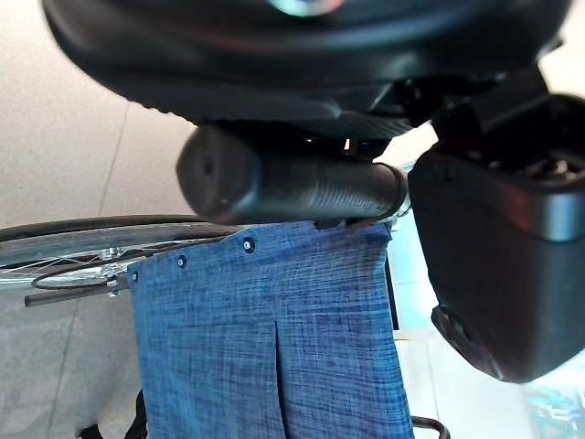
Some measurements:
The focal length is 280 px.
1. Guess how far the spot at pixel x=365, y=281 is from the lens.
Approximately 178 millimetres.
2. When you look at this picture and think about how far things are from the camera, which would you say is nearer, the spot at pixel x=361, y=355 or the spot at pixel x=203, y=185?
The spot at pixel x=203, y=185.
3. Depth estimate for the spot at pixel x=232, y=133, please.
Approximately 68 millimetres.
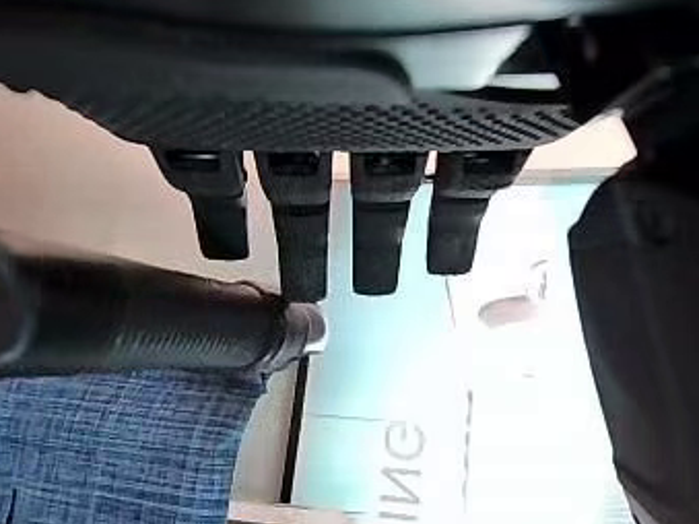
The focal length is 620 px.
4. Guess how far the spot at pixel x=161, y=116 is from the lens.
Approximately 76 millimetres.
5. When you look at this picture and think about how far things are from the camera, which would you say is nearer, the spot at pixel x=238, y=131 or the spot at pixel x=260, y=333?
The spot at pixel x=238, y=131.
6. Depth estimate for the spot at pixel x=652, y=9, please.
Approximately 55 millimetres.
